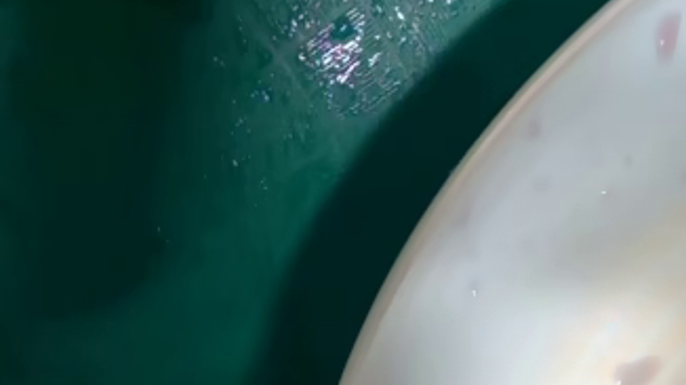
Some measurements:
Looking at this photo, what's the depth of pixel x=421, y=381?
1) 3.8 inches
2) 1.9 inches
1

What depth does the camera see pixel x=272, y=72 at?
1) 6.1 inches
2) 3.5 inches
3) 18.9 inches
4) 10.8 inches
2

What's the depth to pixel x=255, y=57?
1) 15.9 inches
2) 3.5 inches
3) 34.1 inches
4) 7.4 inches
2

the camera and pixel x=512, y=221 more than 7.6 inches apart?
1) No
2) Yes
1

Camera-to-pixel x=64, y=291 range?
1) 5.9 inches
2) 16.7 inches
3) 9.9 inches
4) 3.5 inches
4

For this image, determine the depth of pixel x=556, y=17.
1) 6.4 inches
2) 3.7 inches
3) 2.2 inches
2

